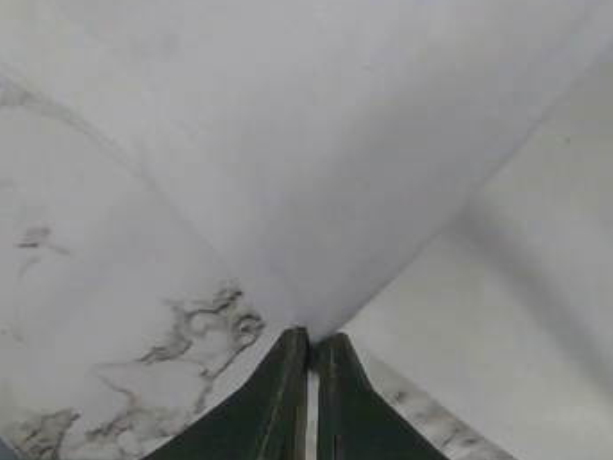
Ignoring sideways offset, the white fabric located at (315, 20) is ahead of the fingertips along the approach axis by 0.056 m.
